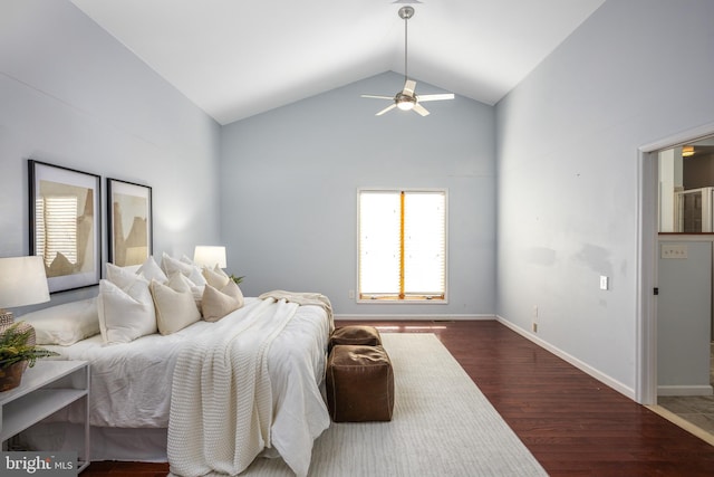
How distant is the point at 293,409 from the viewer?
90.4 inches

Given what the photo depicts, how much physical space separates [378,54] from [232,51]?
2.21m

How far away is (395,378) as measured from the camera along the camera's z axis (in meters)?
3.75

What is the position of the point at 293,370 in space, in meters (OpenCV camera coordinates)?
(-0.38, 0.79, 2.36)

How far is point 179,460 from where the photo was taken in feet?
7.40

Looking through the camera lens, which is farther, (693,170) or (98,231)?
(693,170)

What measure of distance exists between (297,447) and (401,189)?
4755 mm

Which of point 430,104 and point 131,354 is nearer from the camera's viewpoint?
point 131,354

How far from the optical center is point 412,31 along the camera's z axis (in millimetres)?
4973

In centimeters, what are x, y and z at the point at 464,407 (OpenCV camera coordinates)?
(86, 135, 313)

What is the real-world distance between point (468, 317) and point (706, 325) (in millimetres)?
3298

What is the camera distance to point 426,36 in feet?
16.4

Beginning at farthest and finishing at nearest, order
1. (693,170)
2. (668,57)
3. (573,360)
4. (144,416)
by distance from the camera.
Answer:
(693,170)
(573,360)
(668,57)
(144,416)

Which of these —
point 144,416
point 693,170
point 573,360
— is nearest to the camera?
point 144,416

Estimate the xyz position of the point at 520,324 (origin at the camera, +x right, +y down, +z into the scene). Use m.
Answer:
(2.31, 1.21, 5.52)

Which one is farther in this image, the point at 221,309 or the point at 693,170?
the point at 693,170

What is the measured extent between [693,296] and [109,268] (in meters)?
4.79

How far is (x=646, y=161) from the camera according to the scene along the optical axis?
10.5 feet

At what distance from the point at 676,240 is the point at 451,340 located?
2.70 meters

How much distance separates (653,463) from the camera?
2.39 m

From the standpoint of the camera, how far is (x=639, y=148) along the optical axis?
320cm

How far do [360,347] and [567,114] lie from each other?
3.37 meters

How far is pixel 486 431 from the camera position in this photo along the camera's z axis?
274cm
